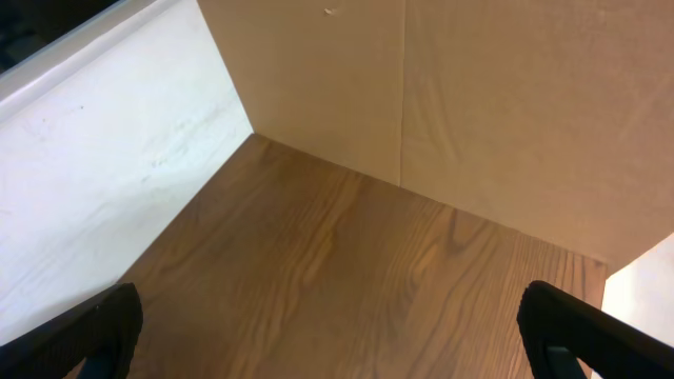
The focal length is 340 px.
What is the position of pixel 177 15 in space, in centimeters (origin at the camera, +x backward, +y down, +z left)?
(-60.4, -30.8, 27.9)

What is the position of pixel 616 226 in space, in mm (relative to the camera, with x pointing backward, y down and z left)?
(-513, 60, -429)

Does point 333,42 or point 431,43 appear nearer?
point 431,43

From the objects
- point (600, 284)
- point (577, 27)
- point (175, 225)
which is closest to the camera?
point (577, 27)

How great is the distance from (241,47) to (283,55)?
0.342 feet

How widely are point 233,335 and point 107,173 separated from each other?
36.2 centimetres

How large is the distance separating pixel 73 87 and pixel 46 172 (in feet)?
0.442

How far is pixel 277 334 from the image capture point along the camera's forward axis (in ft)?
1.941

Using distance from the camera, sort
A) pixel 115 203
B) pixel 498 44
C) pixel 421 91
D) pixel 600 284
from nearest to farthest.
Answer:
1. pixel 498 44
2. pixel 421 91
3. pixel 600 284
4. pixel 115 203

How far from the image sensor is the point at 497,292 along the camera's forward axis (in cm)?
58.4

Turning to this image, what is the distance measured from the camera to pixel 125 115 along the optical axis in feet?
1.937

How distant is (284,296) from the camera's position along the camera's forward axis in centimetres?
62.9

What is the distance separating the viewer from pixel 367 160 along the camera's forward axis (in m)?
0.722

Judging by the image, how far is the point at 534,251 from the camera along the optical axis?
61.7 centimetres

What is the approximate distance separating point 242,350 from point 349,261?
0.241 metres

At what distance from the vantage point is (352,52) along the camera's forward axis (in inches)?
20.46

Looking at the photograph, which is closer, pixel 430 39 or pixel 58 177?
pixel 430 39

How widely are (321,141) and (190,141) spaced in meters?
0.284

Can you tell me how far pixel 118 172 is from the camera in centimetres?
61.6

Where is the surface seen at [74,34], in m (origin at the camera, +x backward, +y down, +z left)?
(-0.519, -0.236, 0.399)

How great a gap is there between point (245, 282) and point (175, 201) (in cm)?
25.8

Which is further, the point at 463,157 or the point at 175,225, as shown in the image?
the point at 175,225

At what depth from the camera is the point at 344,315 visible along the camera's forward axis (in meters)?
0.596
